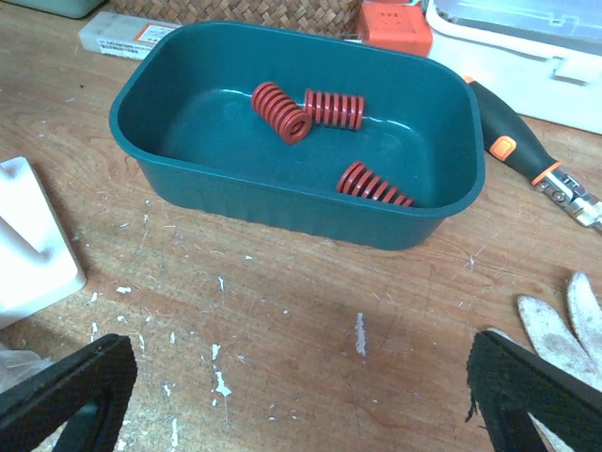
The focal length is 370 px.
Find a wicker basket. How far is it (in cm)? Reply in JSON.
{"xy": [329, 18], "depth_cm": 34.4}
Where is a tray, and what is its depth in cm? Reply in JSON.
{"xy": [182, 117], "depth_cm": 31.6}
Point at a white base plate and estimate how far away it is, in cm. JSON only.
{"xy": [30, 286], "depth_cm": 21.6}
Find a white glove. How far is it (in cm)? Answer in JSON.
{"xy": [576, 355], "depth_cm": 22.5}
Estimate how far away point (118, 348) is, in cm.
8.9
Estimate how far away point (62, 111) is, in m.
0.321
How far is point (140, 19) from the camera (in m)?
0.378
